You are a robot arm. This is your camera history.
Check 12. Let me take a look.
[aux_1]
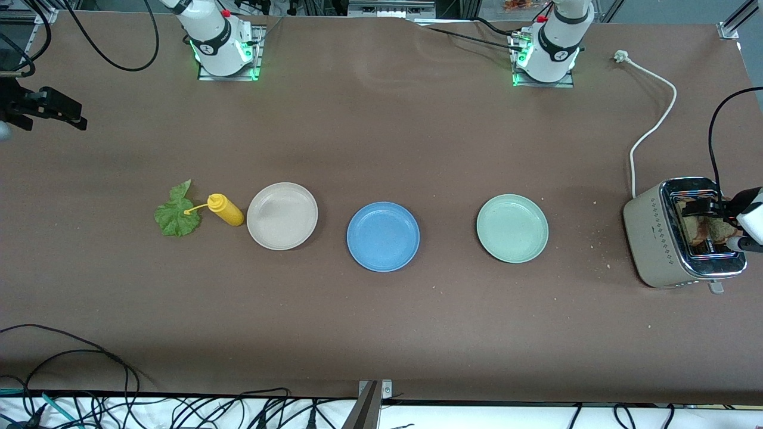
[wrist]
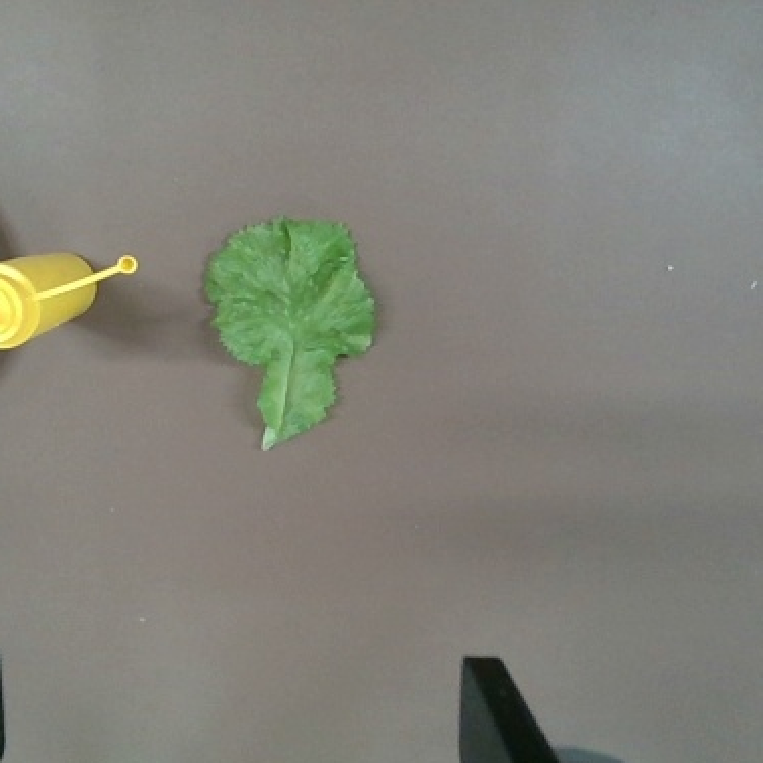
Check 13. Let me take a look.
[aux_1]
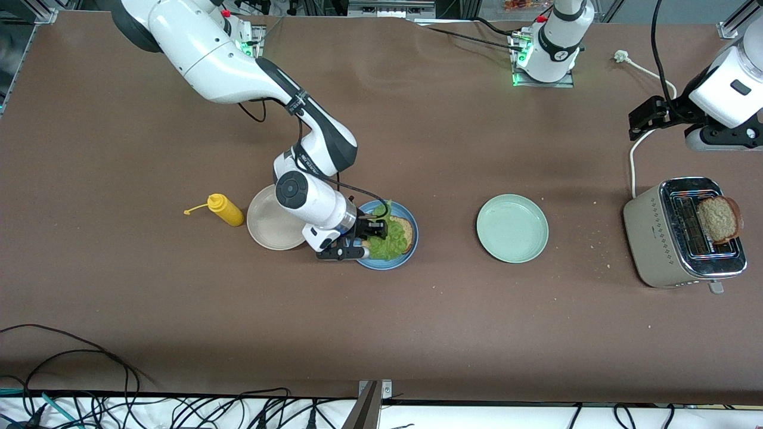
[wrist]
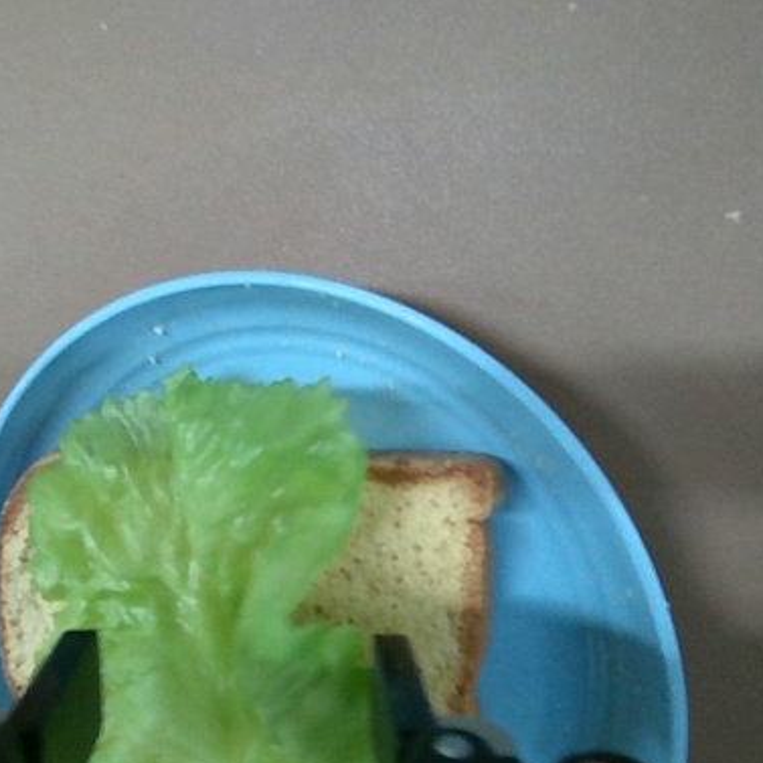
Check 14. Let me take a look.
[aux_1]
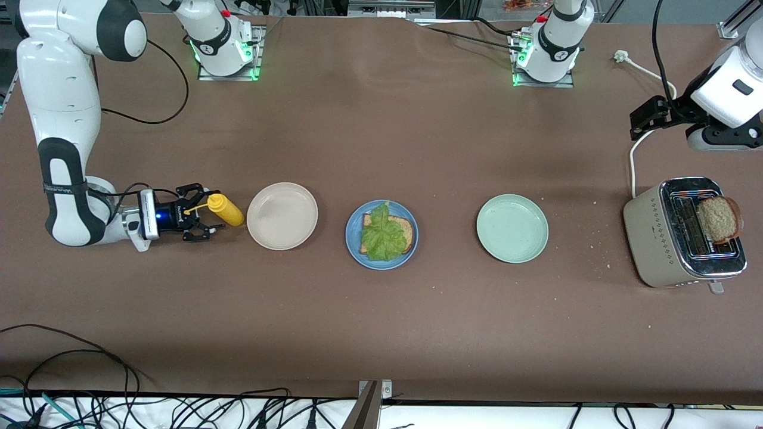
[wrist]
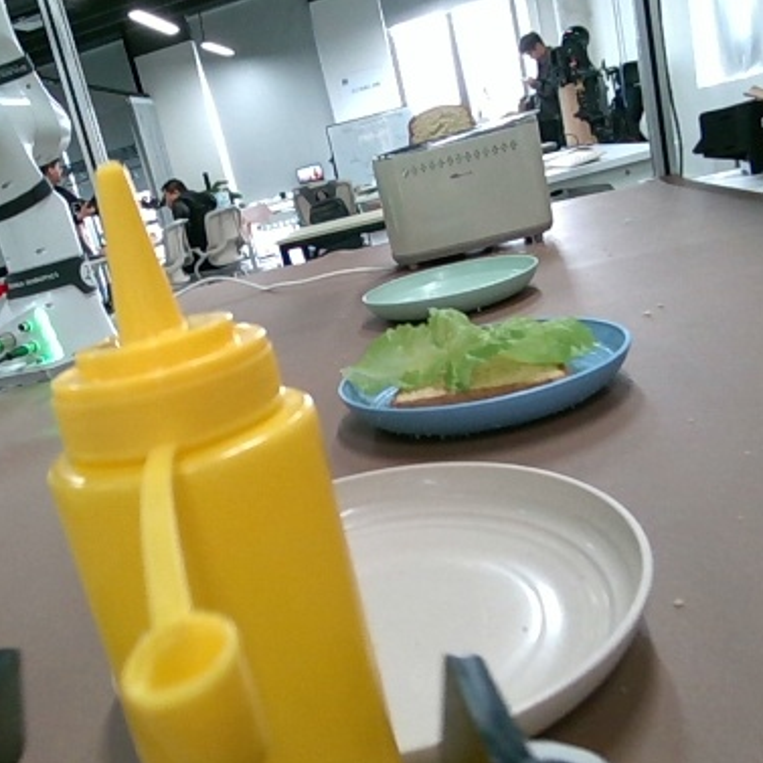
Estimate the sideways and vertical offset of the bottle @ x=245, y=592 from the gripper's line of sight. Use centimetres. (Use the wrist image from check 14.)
Right: 0.4 cm, up: 3.6 cm.
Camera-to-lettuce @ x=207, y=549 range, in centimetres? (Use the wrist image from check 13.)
Approx. 18.5 cm.
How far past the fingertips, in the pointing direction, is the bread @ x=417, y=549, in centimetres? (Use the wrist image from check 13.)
Approx. 1.8 cm.
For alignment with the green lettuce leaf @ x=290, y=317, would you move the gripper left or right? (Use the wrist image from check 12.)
Right.
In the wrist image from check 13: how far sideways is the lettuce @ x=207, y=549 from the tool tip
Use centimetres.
Left: 0.9 cm.
